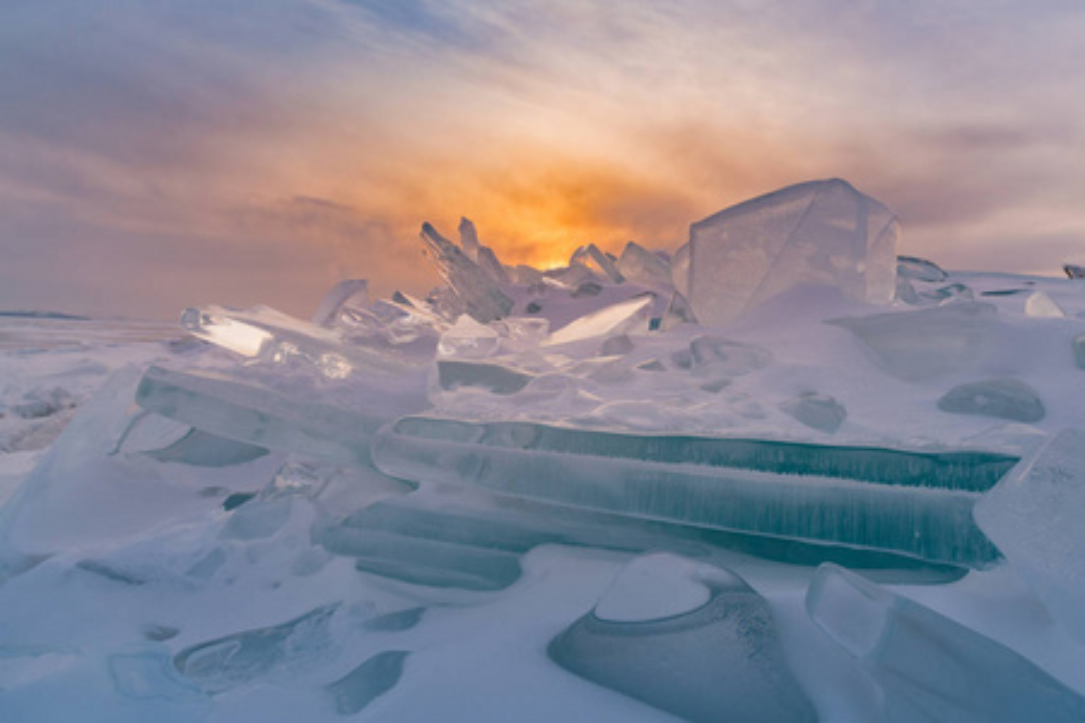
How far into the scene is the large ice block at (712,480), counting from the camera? 194.2 centimetres
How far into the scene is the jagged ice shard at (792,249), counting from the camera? 321.4 centimetres
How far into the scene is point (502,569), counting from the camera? 200.7 centimetres
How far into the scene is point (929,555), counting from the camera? 181.2 centimetres
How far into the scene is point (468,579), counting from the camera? 201.4 centimetres
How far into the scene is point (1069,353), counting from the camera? 262.5 centimetres
